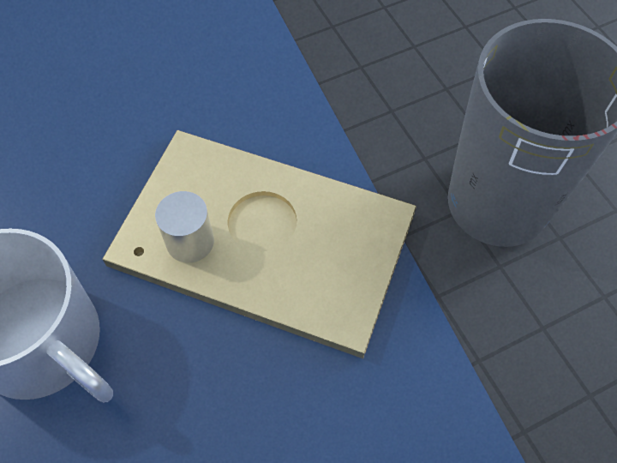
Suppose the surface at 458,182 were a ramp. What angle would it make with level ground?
86 degrees
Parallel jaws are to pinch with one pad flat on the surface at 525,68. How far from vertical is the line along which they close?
87 degrees
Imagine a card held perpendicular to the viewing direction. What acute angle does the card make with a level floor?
29 degrees
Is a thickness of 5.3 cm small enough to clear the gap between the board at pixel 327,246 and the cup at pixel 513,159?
No
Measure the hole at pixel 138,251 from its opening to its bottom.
0.8 cm
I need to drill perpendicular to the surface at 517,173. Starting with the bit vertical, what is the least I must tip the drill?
87 degrees
